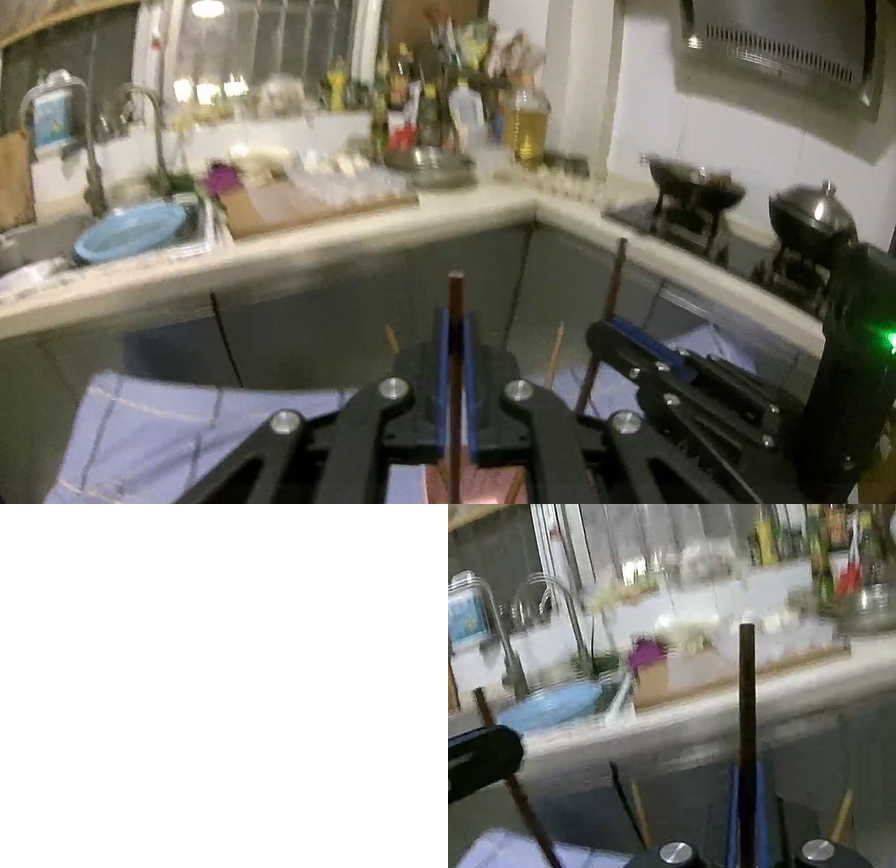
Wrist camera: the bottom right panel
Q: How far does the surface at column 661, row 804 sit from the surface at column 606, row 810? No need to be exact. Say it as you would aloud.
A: ninety-four millimetres
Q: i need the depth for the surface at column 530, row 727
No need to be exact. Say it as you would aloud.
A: seven hundred twenty-six millimetres
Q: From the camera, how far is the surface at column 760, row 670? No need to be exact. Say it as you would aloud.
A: six hundred thirty-six millimetres
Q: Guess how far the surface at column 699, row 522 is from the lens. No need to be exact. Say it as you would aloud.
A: one thousand two hundred twenty-eight millimetres
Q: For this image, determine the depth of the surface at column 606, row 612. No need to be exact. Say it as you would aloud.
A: one thousand sixty-six millimetres
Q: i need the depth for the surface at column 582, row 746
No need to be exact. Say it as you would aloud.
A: six hundred one millimetres
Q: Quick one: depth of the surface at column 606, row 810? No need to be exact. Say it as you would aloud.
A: six hundred thirty millimetres
